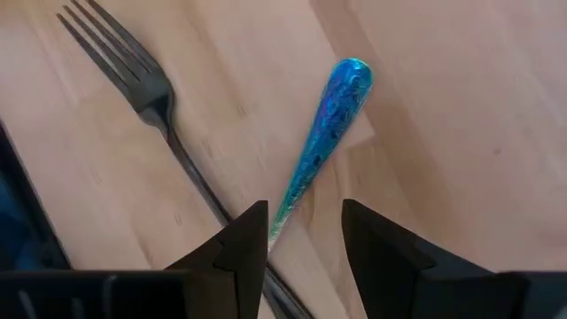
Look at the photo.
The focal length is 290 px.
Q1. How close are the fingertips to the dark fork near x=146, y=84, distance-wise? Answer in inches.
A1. 3.9

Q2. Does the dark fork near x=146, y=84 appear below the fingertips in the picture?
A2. nope

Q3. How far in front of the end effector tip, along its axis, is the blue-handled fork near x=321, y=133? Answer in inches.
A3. 0.8

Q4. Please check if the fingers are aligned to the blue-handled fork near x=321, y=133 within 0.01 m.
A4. nope

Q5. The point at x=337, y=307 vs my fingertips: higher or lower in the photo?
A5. lower

